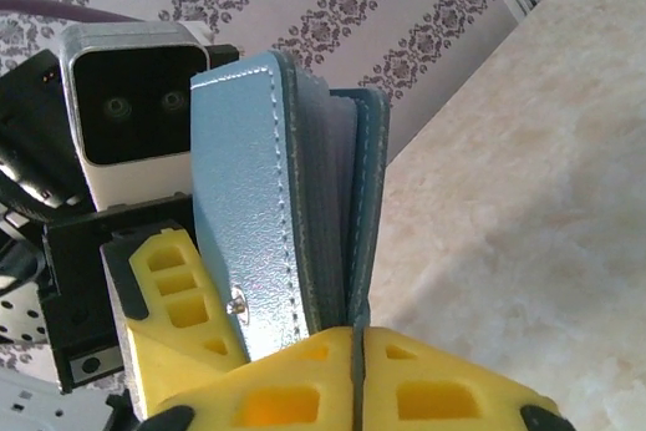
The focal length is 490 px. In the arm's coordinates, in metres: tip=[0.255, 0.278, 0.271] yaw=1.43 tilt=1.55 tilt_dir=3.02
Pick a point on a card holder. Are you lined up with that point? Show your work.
Card holder: pixel (289, 151)
Going straight down, the gripper lands at: (352, 354)
Gap right in the image ≈ 0.017 m, ignoring height (the point only appears left of the landing spot because of the viewpoint)
Gap up in the image ≈ 0.009 m
Image right, in the arm's axes = (cos(yaw), sin(yaw)) = (cos(1.43), sin(1.43)) = (0.140, 0.990)
Image up, in the arm's axes = (-sin(yaw), cos(yaw)) = (-0.990, 0.140)
Move = gap right × image right + gap up × image up = 0.017 × (0.140, 0.990) + 0.009 × (-0.990, 0.140) = (-0.007, 0.018) m
Target = tip + move = (0.255, 0.278) + (-0.007, 0.018) = (0.248, 0.296) m
Distance to move = √((-0.007)² + 0.018²) = 0.019 m
Lined up (within 0.02 m)? 0.019 < 0.02, so yes
